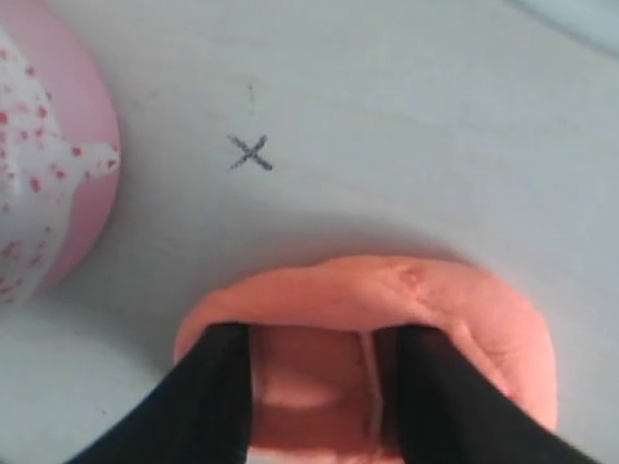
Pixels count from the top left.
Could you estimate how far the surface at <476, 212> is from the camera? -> 0.117 m
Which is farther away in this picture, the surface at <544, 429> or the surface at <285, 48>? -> the surface at <285, 48>
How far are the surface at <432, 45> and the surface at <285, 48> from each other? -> 0.026 m
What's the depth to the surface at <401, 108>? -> 0.114 m
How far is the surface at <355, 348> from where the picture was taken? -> 0.118 m
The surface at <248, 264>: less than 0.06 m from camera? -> no
